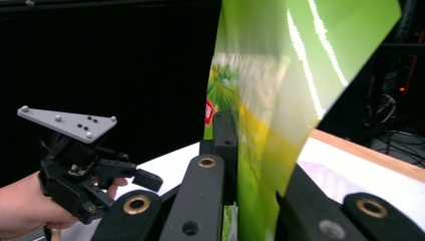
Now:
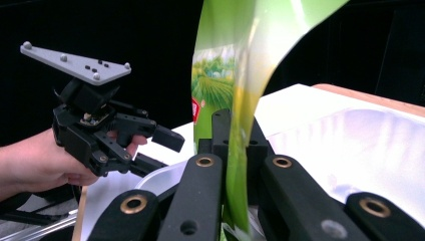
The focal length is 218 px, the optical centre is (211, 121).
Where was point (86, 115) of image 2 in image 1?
[74, 166]
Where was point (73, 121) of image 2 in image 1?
[62, 172]
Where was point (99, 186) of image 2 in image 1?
[74, 223]
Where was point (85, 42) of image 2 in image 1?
[54, 65]
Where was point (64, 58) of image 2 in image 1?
[59, 119]
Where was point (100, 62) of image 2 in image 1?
[90, 118]
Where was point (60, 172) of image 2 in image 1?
[44, 220]
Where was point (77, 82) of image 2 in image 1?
[69, 139]
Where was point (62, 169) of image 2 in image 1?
[47, 218]
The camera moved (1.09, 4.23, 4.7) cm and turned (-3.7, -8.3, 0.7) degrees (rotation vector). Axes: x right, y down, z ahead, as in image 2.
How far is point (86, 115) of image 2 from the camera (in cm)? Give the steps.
Match in image 1: (74, 166)
Lens distortion: small
Without the rotation = (74, 166) rotated by (3.7, 8.3, -0.7) degrees = (116, 150)
Shift in y = 150 - 115 = 35 px
Pixels from centre = 150 - 121 = 29 px
Depth = (focal length * move down - pixels from centre * move ahead) / shift = (218 * 4.23 - 29 * 4.7) / 35 = (922.14 - 136.3) / 35 = 785.84 / 35 = 22.5 cm
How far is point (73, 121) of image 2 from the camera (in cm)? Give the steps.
Match in image 1: (62, 172)
Lens distortion: small
Without the rotation = (62, 172) rotated by (3.7, 8.3, -0.7) degrees = (106, 155)
Shift in y = 155 - 121 = 34 px
Pixels from centre = 155 - 121 = 34 px
Depth = (focal length * move down - pixels from centre * move ahead) / shift = (218 * 4.23 - 34 * 4.7) / 34 = (922.14 - 159.8) / 34 = 762.34 / 34 = 22.4 cm
